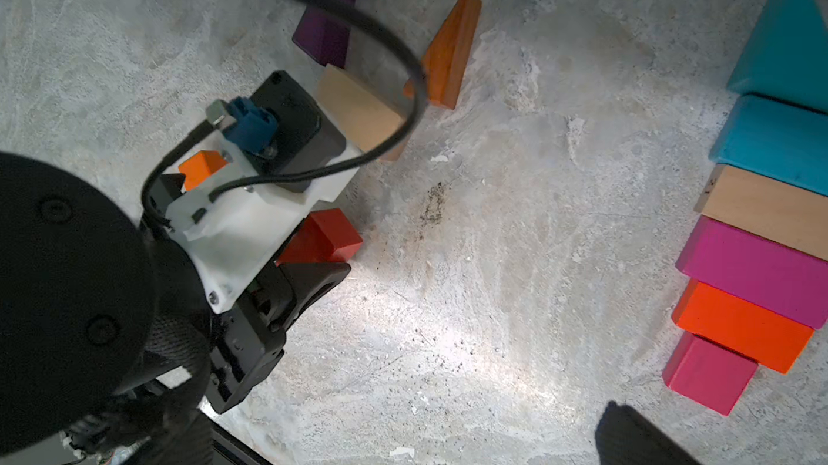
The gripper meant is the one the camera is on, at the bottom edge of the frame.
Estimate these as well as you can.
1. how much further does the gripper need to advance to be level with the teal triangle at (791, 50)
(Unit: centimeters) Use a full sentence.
The gripper's remaining advance to be level with the teal triangle at (791, 50) is 12 cm.
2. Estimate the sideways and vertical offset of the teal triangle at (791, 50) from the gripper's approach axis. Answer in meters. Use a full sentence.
To line the gripper up with the teal triangle at (791, 50) in its own frame, it should move 0.17 m right and 0.08 m up.
